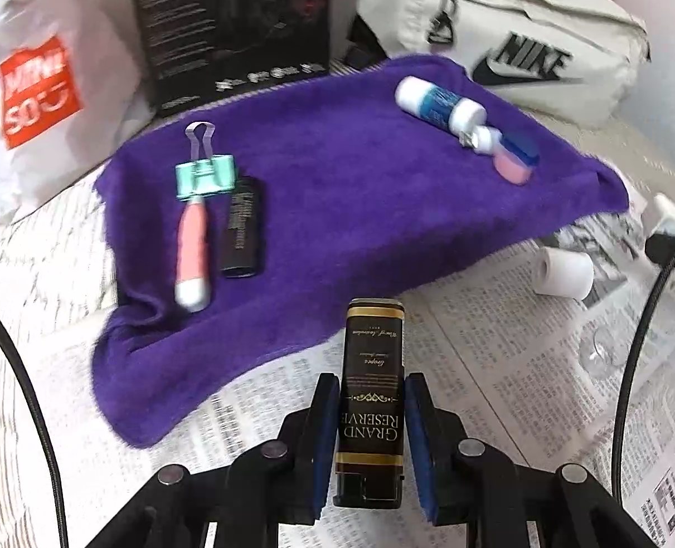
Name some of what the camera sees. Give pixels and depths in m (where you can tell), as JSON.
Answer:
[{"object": "pink-blue case", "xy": [515, 161], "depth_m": 0.220}, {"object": "newspaper", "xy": [543, 439], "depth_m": 0.129}, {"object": "clear suction cup", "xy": [602, 350]}, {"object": "pink pen", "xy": [192, 255], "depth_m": 0.185}, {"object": "white tape roll", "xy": [566, 272], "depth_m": 0.163}, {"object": "green binder clip", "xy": [206, 177], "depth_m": 0.227}]

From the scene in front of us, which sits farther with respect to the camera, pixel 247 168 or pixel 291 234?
pixel 247 168

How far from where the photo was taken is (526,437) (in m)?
0.132

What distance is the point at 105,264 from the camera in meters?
0.208

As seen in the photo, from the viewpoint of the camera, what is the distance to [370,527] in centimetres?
11.4

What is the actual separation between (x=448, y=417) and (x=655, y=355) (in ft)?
0.595

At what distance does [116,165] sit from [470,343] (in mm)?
277

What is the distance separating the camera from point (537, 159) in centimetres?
21.2

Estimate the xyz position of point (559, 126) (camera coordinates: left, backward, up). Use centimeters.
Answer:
(-26.1, -32.1, 18.5)

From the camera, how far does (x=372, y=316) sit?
132mm

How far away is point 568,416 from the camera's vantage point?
0.134m

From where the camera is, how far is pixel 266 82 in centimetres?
35.0

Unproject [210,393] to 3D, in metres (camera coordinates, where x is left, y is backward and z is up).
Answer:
(0.063, -0.153, -0.057)

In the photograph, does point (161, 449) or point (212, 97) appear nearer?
point (161, 449)

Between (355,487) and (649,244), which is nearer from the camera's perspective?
(355,487)

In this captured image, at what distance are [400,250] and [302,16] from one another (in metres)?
0.316

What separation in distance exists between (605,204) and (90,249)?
417 millimetres

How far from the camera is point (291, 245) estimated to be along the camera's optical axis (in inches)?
7.91
